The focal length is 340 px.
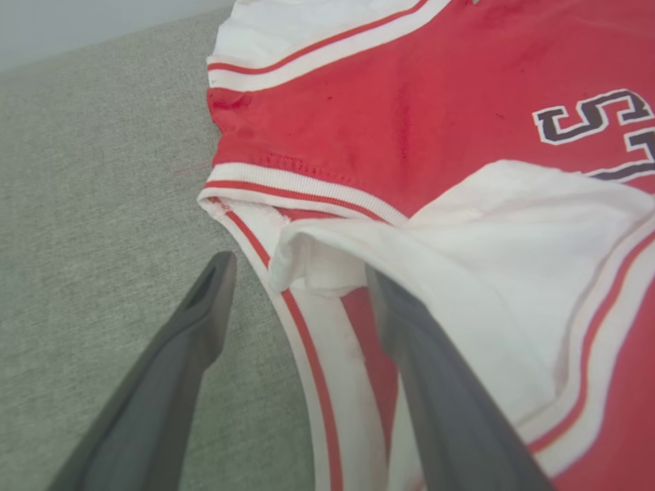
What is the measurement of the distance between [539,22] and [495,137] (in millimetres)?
114

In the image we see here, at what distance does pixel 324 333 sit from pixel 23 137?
0.21 m

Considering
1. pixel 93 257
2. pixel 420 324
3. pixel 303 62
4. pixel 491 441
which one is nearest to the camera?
pixel 491 441

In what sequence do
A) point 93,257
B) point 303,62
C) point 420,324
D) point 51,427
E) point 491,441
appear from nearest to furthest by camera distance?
point 491,441 < point 420,324 < point 51,427 < point 93,257 < point 303,62

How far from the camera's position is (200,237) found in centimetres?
14.5

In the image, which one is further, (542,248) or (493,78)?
(493,78)

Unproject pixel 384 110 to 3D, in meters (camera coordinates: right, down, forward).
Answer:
(0.030, -0.069, 0.170)

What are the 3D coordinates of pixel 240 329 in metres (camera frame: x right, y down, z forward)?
(-0.033, 0.032, 0.128)

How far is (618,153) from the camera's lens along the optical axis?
0.16m

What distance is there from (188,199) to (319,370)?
97 mm

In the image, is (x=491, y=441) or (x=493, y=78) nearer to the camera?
(x=491, y=441)

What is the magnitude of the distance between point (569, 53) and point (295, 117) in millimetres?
173

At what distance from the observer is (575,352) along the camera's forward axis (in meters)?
0.11

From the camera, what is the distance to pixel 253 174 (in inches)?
5.76

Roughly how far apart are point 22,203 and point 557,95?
0.29 m

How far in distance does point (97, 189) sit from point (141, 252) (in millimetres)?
48

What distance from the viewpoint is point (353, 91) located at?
0.18 metres

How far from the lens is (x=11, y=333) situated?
0.13m

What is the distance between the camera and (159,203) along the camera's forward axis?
0.15 meters

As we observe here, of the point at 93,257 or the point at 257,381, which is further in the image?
the point at 93,257

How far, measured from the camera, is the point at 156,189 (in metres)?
0.16

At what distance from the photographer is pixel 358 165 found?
154 millimetres

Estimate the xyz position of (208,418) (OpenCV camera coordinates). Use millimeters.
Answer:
(-41, 59, 115)
